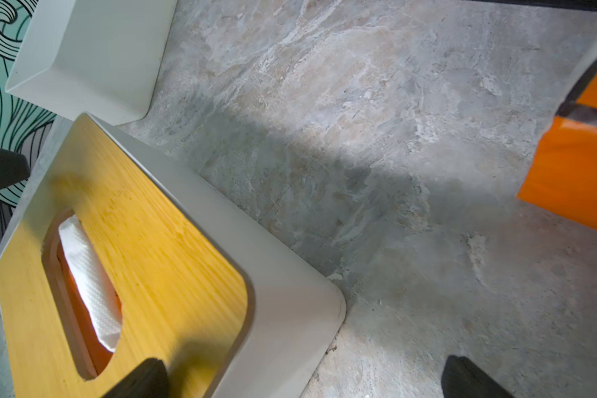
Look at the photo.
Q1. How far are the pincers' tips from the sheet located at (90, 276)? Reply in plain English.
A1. 4.5 in away.

